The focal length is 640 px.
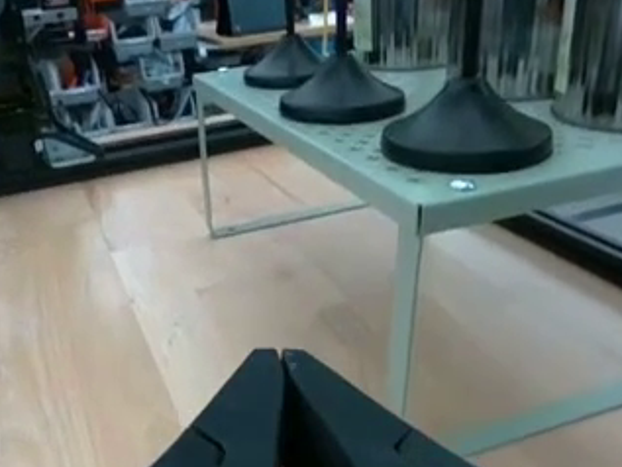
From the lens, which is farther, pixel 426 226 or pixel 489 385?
pixel 489 385

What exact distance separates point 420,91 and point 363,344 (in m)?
0.15

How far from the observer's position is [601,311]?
42.2 cm

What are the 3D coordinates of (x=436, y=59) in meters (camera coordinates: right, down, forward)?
(0.082, -0.117, 0.454)

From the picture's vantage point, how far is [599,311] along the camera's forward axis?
42.2 centimetres

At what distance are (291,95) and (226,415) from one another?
11.32 inches

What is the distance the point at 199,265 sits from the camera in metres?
0.49

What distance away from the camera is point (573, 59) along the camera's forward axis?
305 millimetres

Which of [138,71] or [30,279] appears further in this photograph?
[138,71]

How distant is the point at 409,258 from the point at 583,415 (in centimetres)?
15.5

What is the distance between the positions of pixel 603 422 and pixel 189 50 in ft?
7.25

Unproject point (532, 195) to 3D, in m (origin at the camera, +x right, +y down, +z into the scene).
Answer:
(0.079, -0.013, 0.247)

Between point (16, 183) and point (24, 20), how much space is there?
21.3 centimetres

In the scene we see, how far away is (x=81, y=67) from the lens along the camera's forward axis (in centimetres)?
219.0

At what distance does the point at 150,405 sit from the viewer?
13.36 inches

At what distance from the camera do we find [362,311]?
1.399 feet

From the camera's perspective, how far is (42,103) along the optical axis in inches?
25.85

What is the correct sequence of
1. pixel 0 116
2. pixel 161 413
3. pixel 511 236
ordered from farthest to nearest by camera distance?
pixel 0 116 > pixel 511 236 > pixel 161 413

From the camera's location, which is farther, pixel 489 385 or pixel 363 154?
pixel 489 385

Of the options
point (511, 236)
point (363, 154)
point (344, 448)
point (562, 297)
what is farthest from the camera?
point (511, 236)

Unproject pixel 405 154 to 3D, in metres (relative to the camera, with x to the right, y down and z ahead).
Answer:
(0.036, -0.031, 0.264)

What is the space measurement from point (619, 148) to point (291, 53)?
223 millimetres

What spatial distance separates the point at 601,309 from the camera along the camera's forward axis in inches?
16.71
